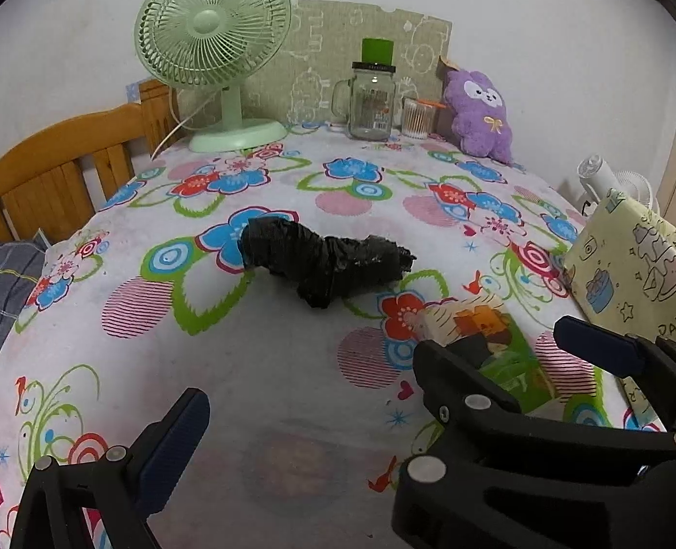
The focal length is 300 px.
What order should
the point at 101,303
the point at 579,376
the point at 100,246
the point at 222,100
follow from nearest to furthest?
the point at 579,376, the point at 101,303, the point at 100,246, the point at 222,100

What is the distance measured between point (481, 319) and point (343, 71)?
572 mm

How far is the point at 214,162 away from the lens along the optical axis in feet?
1.219

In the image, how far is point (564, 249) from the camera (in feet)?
0.862

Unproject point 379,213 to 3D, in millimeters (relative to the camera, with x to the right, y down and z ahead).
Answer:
(38, -56, 268)

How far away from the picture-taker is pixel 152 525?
0.238 ft

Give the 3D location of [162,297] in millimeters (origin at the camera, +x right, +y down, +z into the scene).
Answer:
(-117, 13, 175)

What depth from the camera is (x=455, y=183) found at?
355 mm

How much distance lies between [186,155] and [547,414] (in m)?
0.536

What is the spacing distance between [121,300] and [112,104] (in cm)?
59.6

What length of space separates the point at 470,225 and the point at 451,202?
4.7 centimetres

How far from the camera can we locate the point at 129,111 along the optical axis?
44.1 cm

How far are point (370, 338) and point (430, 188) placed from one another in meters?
0.234

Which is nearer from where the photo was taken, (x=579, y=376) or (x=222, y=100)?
(x=579, y=376)

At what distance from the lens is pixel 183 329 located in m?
0.156

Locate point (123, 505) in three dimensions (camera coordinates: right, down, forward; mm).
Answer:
(-50, 52, 39)

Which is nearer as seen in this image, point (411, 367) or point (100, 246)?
point (411, 367)

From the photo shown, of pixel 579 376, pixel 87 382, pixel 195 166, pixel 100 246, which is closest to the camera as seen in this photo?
pixel 87 382

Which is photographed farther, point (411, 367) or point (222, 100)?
point (222, 100)

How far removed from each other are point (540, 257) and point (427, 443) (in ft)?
0.726

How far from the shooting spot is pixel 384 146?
0.458 metres

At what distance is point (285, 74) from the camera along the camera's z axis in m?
0.499

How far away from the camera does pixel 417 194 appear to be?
31.0 centimetres
